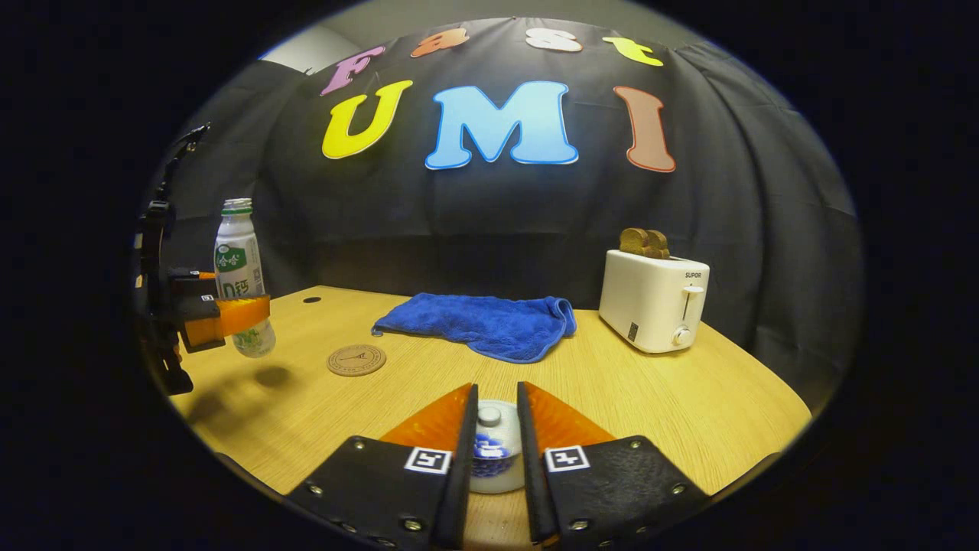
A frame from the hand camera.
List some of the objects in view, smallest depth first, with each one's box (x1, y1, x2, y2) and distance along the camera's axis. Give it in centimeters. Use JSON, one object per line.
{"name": "white toaster", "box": [599, 249, 710, 353], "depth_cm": 30.1}
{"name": "round cork coaster", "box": [327, 344, 386, 377], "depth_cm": 30.2}
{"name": "blue towel", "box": [371, 293, 577, 364], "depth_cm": 40.3}
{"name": "blue letter M", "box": [425, 81, 578, 170], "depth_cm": 45.7}
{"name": "yellow letter U", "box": [322, 80, 413, 159], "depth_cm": 52.2}

